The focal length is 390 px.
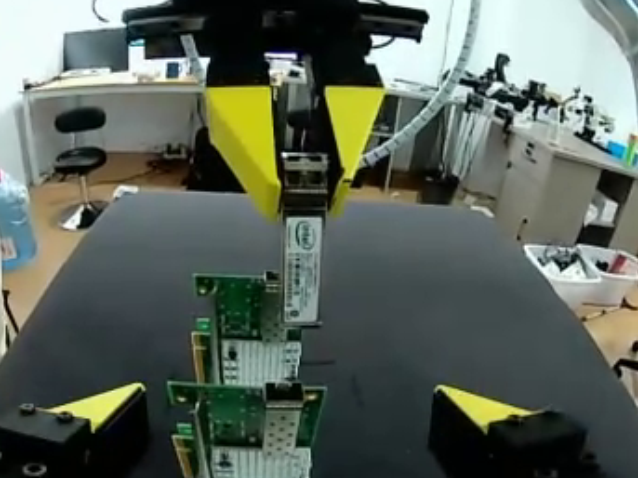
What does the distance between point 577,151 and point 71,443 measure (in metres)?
2.222

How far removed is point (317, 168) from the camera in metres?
0.144

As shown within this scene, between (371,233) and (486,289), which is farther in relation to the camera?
(371,233)

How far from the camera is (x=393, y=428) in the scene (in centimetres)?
29.9

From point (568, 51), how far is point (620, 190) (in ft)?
4.904

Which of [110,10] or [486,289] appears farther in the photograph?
[110,10]

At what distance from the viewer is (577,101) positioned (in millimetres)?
2373

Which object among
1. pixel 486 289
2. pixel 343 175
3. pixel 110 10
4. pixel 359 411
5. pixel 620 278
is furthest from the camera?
pixel 110 10

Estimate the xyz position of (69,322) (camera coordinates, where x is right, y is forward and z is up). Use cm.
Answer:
(-26.3, 34.8, -8.8)

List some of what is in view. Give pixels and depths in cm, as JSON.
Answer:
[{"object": "network cards", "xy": [240, 438], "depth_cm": 16.3}, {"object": "optical module", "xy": [304, 261], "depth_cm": 13.4}]

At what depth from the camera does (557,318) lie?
0.452m

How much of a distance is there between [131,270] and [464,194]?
8.066ft

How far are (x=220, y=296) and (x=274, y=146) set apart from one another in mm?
107

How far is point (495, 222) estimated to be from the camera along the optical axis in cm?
68.3

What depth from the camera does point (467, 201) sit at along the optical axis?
8.388 ft

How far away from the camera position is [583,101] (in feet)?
7.638

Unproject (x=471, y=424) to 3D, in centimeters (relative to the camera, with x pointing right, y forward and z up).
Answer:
(3.9, 8.6, -4.6)

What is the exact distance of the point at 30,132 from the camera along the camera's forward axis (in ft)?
7.002
